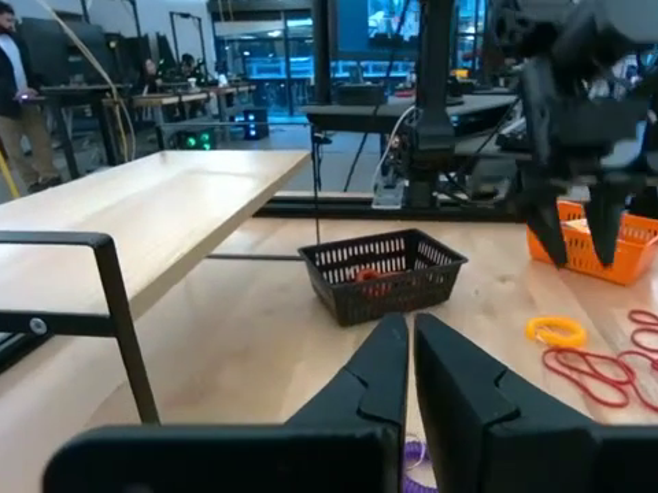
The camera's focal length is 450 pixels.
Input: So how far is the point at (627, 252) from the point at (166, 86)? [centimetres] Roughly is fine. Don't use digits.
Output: four hundred eight centimetres
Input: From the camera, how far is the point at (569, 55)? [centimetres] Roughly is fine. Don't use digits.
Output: thirty-six centimetres
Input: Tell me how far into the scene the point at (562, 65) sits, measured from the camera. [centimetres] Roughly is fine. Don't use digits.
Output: thirty-seven centimetres
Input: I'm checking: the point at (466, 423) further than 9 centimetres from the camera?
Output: no
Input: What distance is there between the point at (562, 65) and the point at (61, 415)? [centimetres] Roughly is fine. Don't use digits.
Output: fifty centimetres
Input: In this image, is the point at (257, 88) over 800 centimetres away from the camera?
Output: no
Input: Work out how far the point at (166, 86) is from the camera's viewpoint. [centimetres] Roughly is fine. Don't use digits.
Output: three hundred ninety-one centimetres
